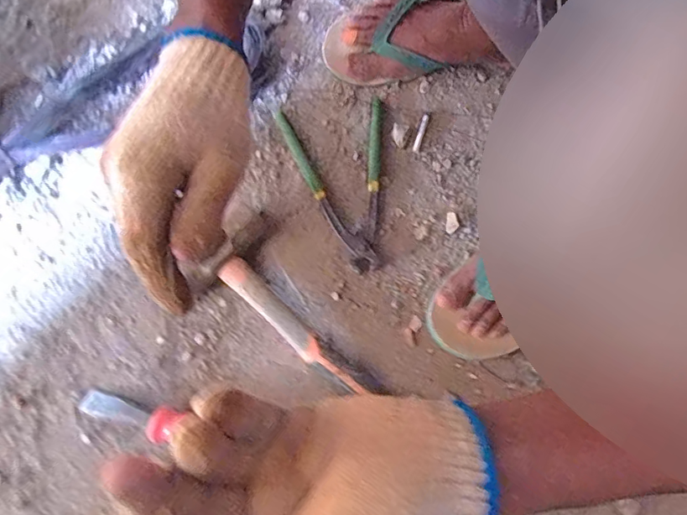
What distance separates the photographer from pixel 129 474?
0.201m

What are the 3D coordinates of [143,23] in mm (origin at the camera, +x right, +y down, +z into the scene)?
(-252, -303, 662)

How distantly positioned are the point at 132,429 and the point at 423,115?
0.473 metres

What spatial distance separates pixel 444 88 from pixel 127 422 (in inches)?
20.52

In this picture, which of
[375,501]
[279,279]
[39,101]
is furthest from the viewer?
[39,101]

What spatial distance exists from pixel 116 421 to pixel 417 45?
1.734 feet

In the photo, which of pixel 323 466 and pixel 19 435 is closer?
pixel 323 466

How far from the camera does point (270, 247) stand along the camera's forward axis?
570 mm

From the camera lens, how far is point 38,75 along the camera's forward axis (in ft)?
2.068

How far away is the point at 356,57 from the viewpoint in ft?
1.964

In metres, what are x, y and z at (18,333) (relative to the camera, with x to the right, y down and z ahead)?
(-0.330, 0.078, 0.554)

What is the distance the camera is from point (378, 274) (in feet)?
1.816

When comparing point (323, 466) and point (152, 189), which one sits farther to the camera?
point (152, 189)

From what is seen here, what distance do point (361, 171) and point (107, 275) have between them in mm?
305

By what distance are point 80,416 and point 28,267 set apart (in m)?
0.175

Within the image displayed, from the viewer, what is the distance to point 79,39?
0.649 meters

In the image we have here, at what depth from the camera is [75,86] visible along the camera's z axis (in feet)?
1.969

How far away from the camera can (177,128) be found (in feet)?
0.991

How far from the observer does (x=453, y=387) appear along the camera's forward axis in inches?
20.53

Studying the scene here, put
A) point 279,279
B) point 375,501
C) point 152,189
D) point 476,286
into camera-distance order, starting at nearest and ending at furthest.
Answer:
1. point 375,501
2. point 152,189
3. point 476,286
4. point 279,279

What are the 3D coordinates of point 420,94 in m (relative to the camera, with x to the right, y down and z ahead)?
(0.103, -0.210, 0.609)

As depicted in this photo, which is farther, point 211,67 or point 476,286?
point 476,286

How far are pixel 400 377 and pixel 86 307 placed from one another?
1.131 ft
